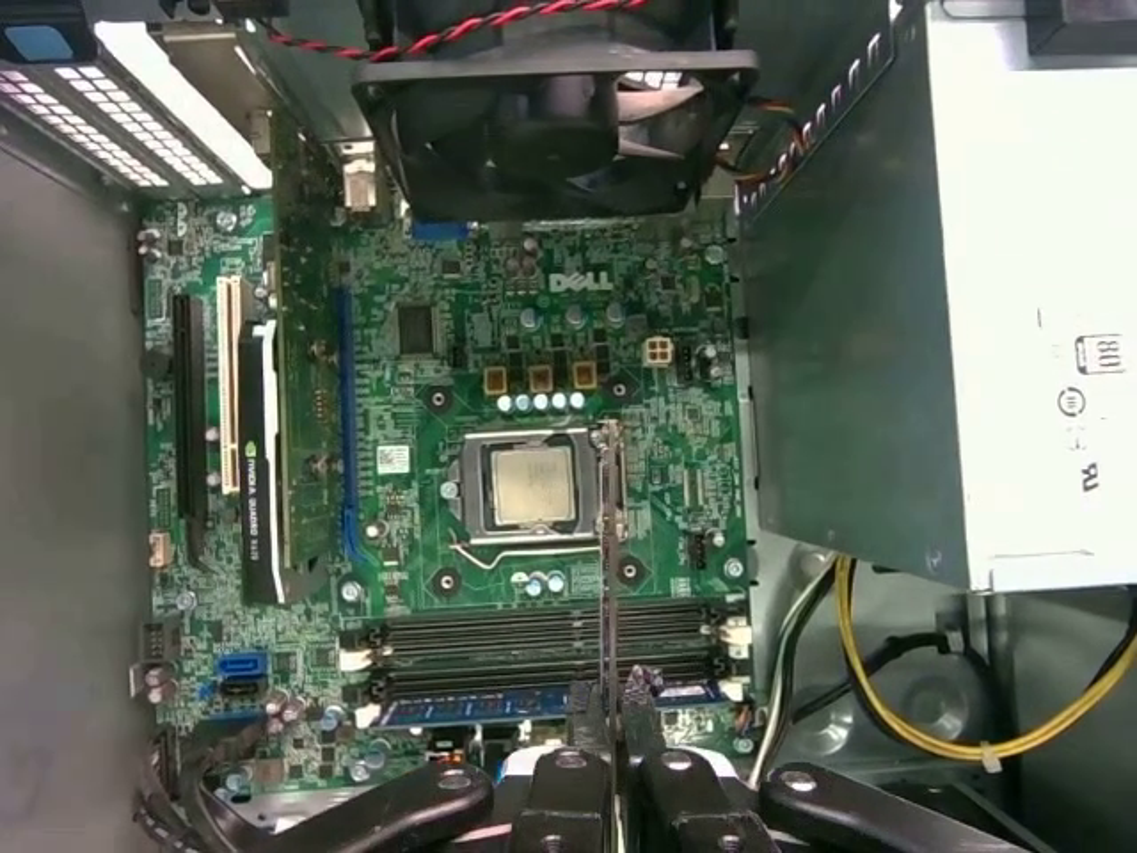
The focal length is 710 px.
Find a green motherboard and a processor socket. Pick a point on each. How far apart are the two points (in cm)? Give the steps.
Green motherboard: at (455, 363), depth ~ 28.9 cm
Processor socket: at (530, 487), depth ~ 28.6 cm
Difference across the image ~ 5.9 cm
Depth difference = 28.9 - 28.6 = 0.3 cm
Distance = sqrt(difference across the image**2 + depth difference**2) = sqrt(5.9**2 + 0.3**2) = 5.9 cm
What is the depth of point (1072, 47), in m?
0.16
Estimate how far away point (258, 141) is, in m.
0.23
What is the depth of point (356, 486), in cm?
28.6
